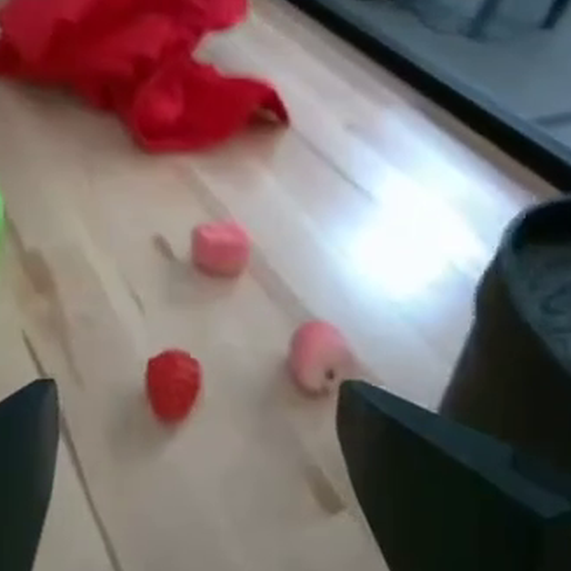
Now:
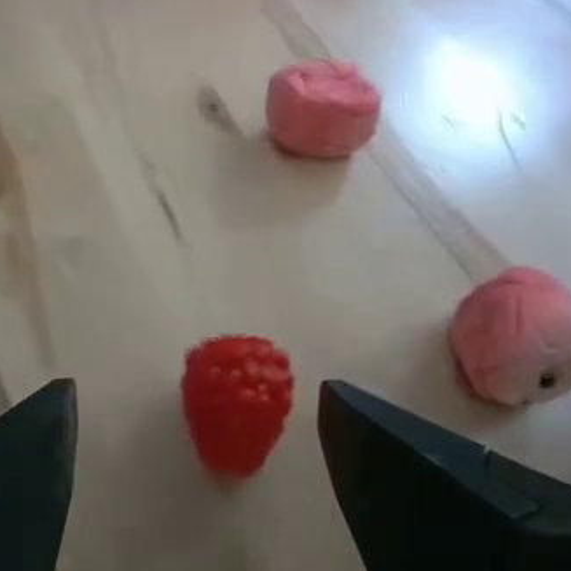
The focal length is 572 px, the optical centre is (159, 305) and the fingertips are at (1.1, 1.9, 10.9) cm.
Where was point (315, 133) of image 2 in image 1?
[215, 258]
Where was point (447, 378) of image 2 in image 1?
[287, 380]
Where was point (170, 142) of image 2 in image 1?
[138, 265]
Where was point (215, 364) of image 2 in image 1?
[162, 364]
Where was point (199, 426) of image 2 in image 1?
[153, 397]
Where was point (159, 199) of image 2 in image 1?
[132, 294]
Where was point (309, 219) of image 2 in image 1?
[215, 306]
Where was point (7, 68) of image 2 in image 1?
[44, 225]
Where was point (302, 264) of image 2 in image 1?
[211, 327]
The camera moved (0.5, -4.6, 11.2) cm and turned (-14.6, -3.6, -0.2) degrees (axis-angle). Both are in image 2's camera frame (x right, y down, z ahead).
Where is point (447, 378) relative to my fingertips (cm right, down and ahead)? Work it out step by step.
Match in image 1: (287, 380)
Lens distortion: small
Without the rotation = (287, 380) rotated by (14.6, 3.6, 0.2) degrees = (325, 234)
Shift in y = 234 - 378 = -144 px
Pixels from centre = 234 - 305 = -71 px
Depth = (focal length * move down - pixels from centre * move ahead) / shift = (572 * (-4.6) - (-71) * 11.2) / (-144) = (-2631.2 - (-795.2)) / (-144) = -1836 / (-144) = 12.8 cm
Right of the camera = (x - centre x) * depth / focal length = (447 - 159) * 12.8 / 572 = 6.4 cm
Down from the camera = (y - centre y) * depth / focal length = (378 - 305) * 12.8 / 572 = 1.6 cm
From the fingertips = (right, down, depth) - fingertips = (6.4, 1.6, 12.8) - (1.1, 1.9, 10.9) = (5.3, -0.3, 1.9) cm
Between the fingers? no
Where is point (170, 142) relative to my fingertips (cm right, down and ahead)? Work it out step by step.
Match in image 1: (138, 265)
Lens distortion: small
Without the rotation = (138, 265) rotated by (14.6, 3.6, 0.2) degrees = (174, 112)
Shift in y = 112 - 142 = -30 px
Pixels from centre = 112 - 305 = -193 px
Depth = (focal length * move down - pixels from centre * move ahead) / shift = (572 * (-4.6) - (-193) * 11.2) / (-30) = (-2631.2 - (-2161.6)) / (-30) = -469.6 / (-30) = 15.7 cm
Right of the camera = (x - centre x) * depth / focal length = (170 - 159) * 15.7 / 572 = 0.3 cm
Down from the camera = (y - centre y) * depth / focal length = (142 - 305) * 15.7 / 572 = -4.5 cm
From the fingertips = (right, down, depth) - fingertips = (0.3, -4.5, 15.7) - (1.1, 1.9, 10.9) = (-0.8, -6.4, 4.8) cm
Between the fingers? no
